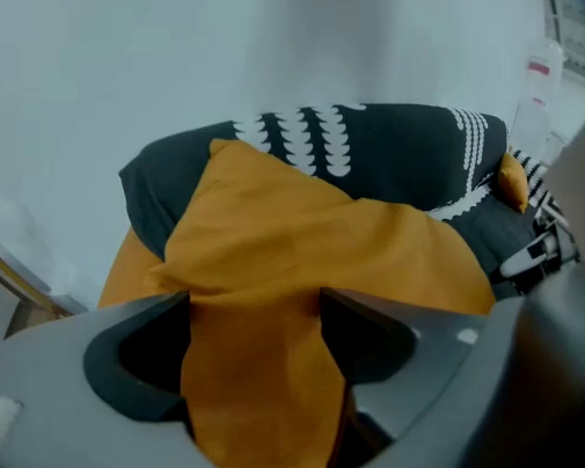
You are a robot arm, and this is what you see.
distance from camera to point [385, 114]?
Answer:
28.2cm.
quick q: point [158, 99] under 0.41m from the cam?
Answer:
Yes.
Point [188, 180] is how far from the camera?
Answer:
22.6cm.
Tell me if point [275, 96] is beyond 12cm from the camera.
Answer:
Yes.
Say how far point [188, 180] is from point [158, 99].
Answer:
14.9cm.
